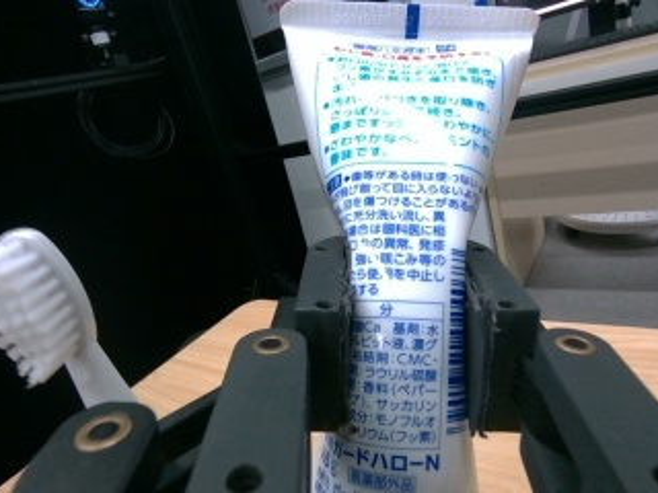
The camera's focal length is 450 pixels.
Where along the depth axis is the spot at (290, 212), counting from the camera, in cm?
139.2 centimeters
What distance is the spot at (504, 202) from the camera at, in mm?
1322 millimeters
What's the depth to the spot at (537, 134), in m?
1.175 meters
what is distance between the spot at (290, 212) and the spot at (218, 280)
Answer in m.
0.353 meters
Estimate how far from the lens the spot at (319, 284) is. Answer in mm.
82 millimeters
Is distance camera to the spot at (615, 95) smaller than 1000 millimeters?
yes
